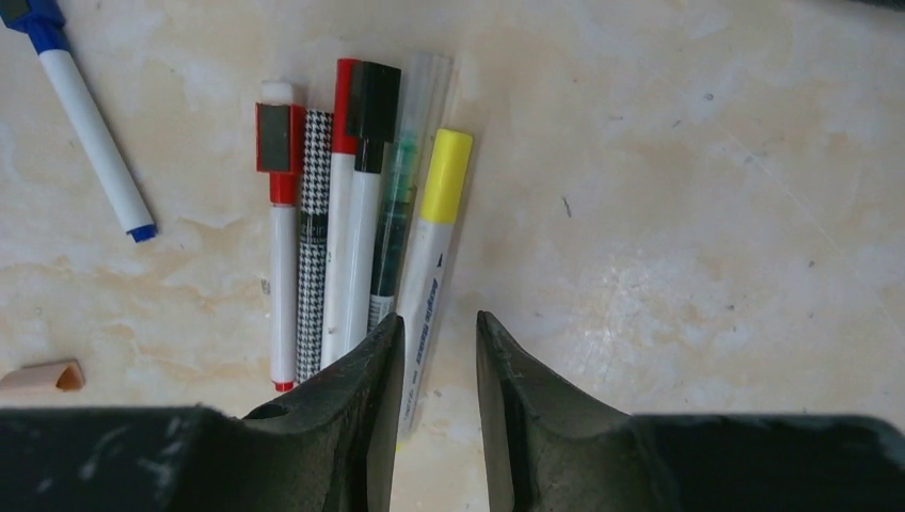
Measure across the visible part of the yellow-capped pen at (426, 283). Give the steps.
True span ≈ 1.3 cm
Endpoints: (404, 279), (439, 286)
Apparent span = √((439 − 404)² + (286 − 279)²) = 36 px
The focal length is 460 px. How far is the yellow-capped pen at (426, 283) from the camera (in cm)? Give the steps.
Depth = focal length × true span ÷ apparent span = 460 × 1.3 ÷ 36 = 16.6 cm
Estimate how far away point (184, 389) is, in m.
0.19
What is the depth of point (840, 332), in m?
0.16
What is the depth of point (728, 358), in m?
0.16
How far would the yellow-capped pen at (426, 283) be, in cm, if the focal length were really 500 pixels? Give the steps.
Depth = focal length × true span ÷ apparent span = 500 × 1.3 ÷ 36 = 18.1 cm
